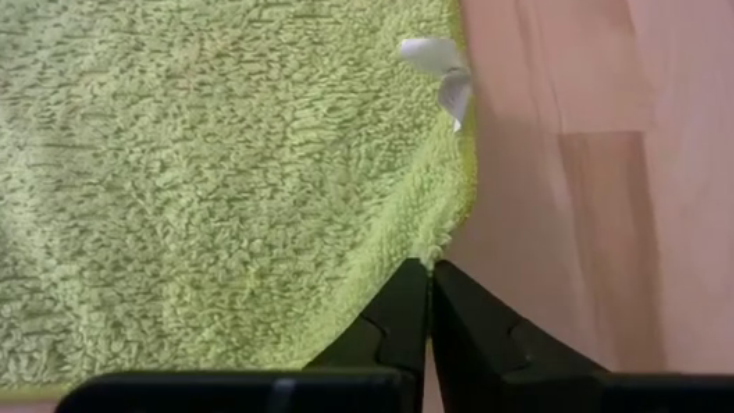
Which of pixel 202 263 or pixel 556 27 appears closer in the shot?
pixel 202 263

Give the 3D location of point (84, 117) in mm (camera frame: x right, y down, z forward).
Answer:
(-83, -26, 136)

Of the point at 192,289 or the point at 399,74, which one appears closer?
the point at 192,289

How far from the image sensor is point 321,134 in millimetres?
140

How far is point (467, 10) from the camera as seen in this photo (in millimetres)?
154

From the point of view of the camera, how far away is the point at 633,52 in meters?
0.155

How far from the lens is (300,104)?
14.2 centimetres

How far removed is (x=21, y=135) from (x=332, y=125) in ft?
0.291

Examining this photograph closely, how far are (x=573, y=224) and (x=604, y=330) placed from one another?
33 mm

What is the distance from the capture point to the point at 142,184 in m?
0.133

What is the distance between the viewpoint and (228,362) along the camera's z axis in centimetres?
12.2

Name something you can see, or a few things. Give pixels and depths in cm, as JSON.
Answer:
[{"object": "white tag", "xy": [441, 67], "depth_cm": 14.4}]

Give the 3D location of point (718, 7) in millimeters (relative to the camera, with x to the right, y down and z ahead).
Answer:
(134, -76, 162)

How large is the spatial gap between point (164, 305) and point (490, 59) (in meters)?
0.126

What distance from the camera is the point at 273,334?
0.408 ft

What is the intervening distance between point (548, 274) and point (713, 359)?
0.058 m

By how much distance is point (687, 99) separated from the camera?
0.152m
